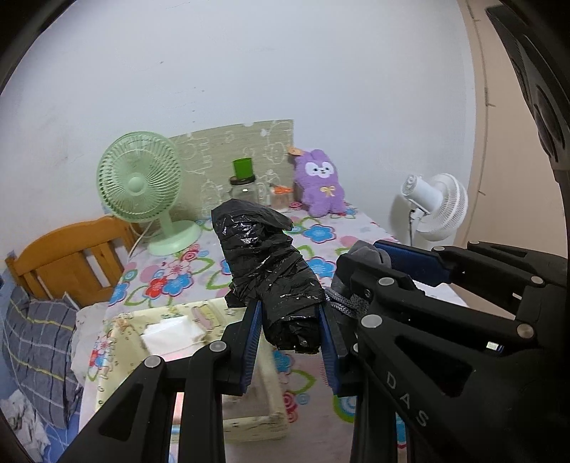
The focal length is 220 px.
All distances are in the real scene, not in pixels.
Operator: Compute the norm of the vector from point (137, 341) to point (238, 270).
Robot: ~23.0 cm
Operator: closer to camera: point (384, 313) or point (296, 208)?
Robot: Point (384, 313)
Operator: How far apart, point to point, are point (384, 313) and point (296, 208)?
Robot: ~63.7 cm
Operator: What distance is there between point (145, 170) and point (333, 174)?
Robot: ~51.7 cm
Operator: Guess how far point (145, 170) is from the lens.
Robot: ~36.5 cm
